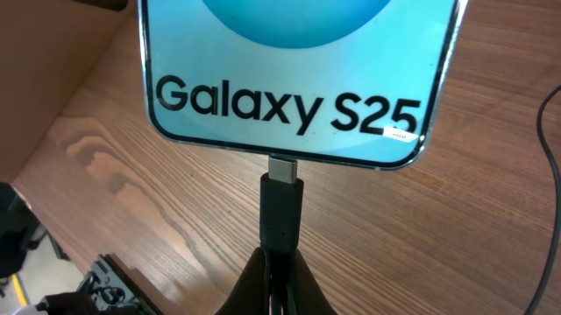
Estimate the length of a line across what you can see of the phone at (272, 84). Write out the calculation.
Actual size ≈ 6.9 cm
Opposite edges: (145, 84), (443, 84)
Size in pixels = 443 - 145 = 298 px
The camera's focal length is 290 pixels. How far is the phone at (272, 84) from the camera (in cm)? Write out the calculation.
Depth = focal length · actual size / size in pixels = 290 · 6.9 / 298 = 6.7 cm
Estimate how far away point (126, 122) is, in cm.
60.7
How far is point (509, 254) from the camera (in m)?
0.310
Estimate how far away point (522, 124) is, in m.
0.347
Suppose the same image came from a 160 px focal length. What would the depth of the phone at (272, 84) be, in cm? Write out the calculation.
Depth = focal length · actual size / size in pixels = 160 · 6.9 / 298 = 3.7 cm
